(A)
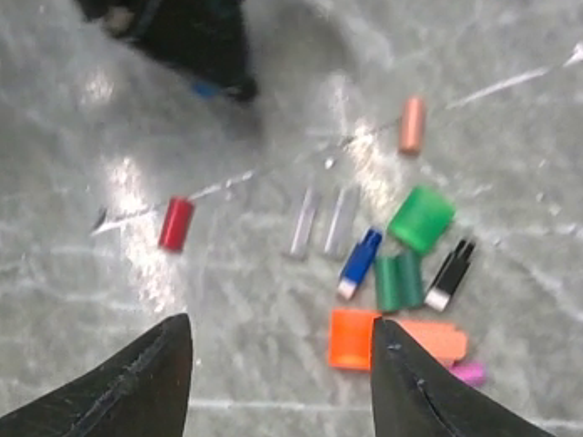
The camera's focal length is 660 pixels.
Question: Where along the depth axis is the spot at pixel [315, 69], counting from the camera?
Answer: about 39.8 cm

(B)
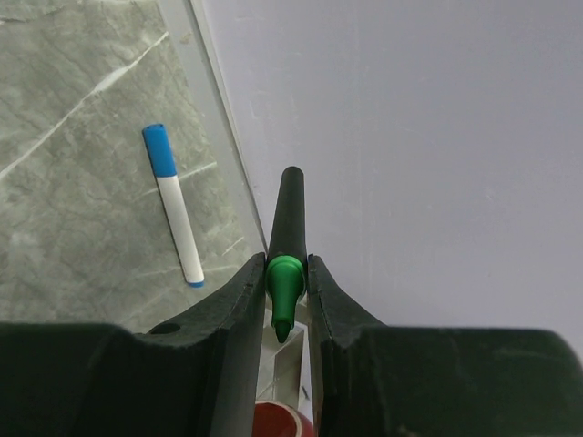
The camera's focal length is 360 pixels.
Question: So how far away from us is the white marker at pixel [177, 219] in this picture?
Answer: about 24.2 cm

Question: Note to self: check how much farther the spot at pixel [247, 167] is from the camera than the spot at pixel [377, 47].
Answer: about 12.6 cm

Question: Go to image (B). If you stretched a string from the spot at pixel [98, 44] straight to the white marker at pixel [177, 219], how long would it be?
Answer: about 11.1 cm

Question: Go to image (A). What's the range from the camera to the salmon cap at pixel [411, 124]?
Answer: about 37.6 cm

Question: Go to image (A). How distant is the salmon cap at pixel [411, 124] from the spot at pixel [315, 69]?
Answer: about 6.8 cm

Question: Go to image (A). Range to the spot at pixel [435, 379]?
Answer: about 10.4 cm

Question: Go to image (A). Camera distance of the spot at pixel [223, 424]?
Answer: about 36.4 cm

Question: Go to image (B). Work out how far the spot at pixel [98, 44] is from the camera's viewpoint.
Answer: about 17.3 cm

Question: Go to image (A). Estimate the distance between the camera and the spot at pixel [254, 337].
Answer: about 37.2 cm

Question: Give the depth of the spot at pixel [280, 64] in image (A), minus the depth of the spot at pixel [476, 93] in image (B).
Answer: 20.6 cm

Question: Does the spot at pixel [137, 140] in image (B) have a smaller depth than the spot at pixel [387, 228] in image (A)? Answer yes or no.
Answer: yes

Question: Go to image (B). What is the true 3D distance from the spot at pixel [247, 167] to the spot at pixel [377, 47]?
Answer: about 16.5 cm

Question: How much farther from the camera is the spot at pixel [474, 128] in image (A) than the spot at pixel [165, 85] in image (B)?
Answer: 16.9 cm

